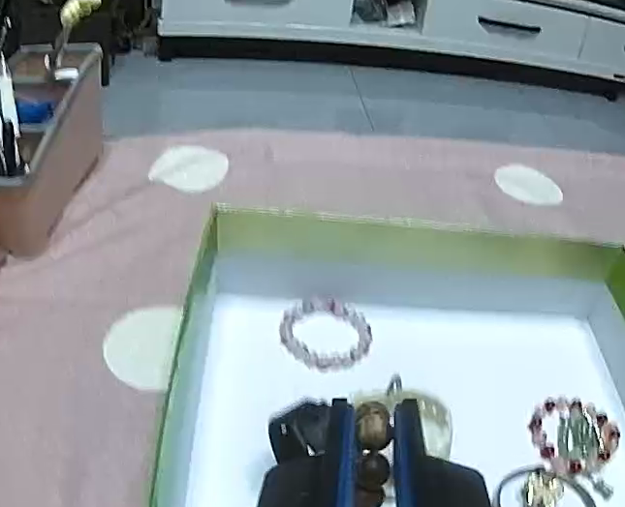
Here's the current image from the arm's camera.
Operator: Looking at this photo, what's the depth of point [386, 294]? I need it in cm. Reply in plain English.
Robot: Around 39.4 centimeters.
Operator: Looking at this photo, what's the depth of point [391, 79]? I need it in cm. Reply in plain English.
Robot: Around 189.0 centimeters.
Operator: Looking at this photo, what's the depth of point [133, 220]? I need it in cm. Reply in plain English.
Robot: Around 45.7 centimeters.
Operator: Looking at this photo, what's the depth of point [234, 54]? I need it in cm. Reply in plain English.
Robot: Around 186.2 centimeters.
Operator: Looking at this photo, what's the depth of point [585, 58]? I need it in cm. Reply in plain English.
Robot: Around 192.7 centimeters.
